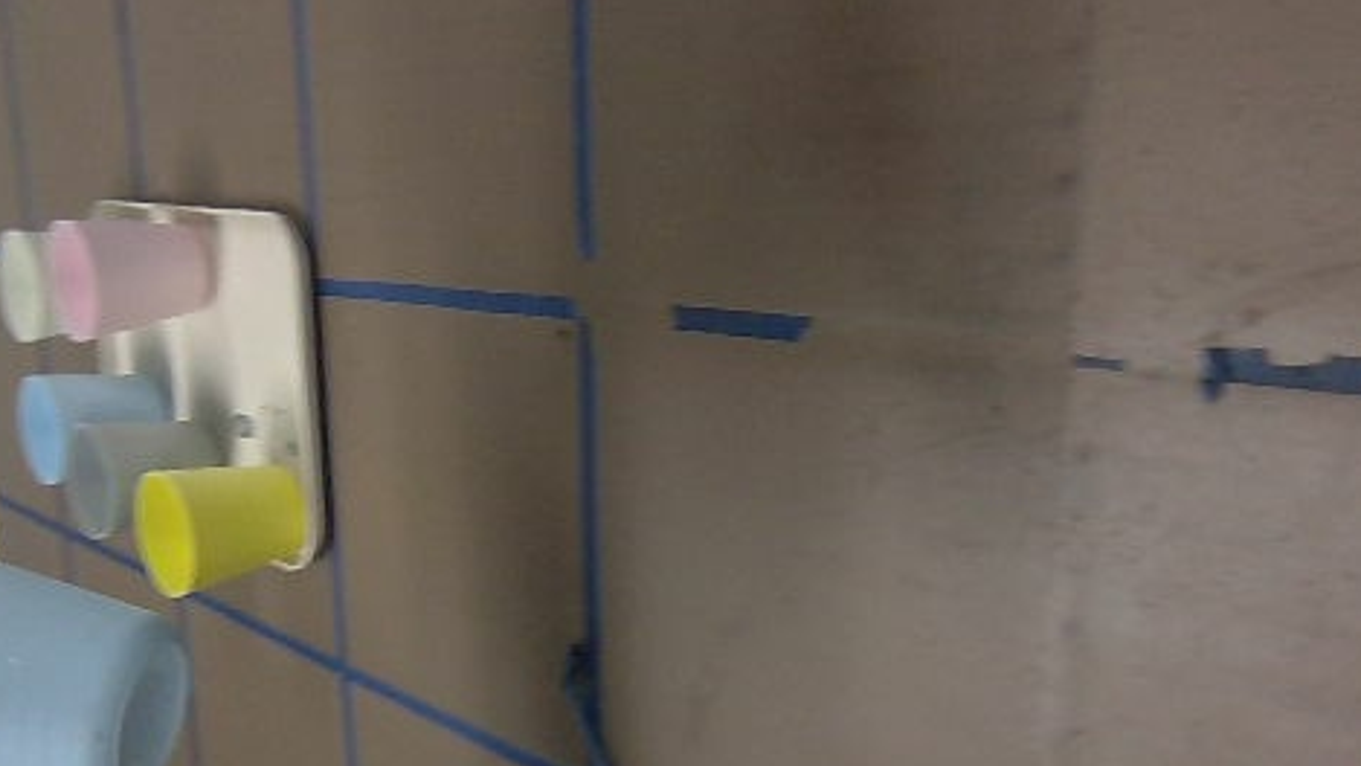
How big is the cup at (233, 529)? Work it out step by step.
Physical size ≈ 10.0 cm
Edge pixels: (138, 535), (306, 525)
Apparent size = √((306 - 138)² + (535 - 525)²) = 168 px
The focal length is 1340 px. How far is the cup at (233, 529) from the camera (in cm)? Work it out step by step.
Distance = focal length · physical size / apparent size = 1340 · 10.0 / 168 = 79.8 cm
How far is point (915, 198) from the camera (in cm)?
46.0
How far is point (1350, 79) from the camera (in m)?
0.350
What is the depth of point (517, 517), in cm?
67.4
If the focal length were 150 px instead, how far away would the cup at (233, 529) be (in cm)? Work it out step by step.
Distance = focal length · physical size / apparent size = 150 · 10.0 / 168 = 8.9 cm
